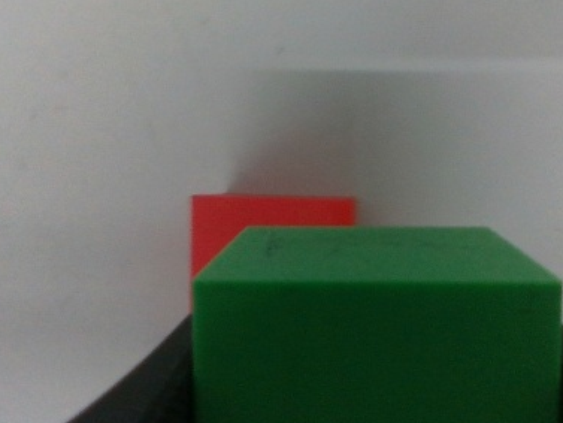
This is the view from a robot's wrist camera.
For this image, determine the depth of pixel (114, 165).
Answer: 26.1 cm.
Going by depth from the camera, is pixel (518, 308) the nearer one relative to pixel (377, 132)?
Answer: Yep.
Tell me the distance from the viewpoint to pixel (281, 88).
Answer: 25.2 cm.
how far away is pixel (548, 8) from the camera in this shot
Answer: 24.0 cm.
What's the distance to pixel (501, 405) from the camera position?
Answer: 9.9 cm.
Does the gap between the lens and pixel (383, 190) exceed 20 cm?
Answer: Yep.
What's the distance between pixel (383, 190) and pixel (518, 308)?
Answer: 15.2 cm.
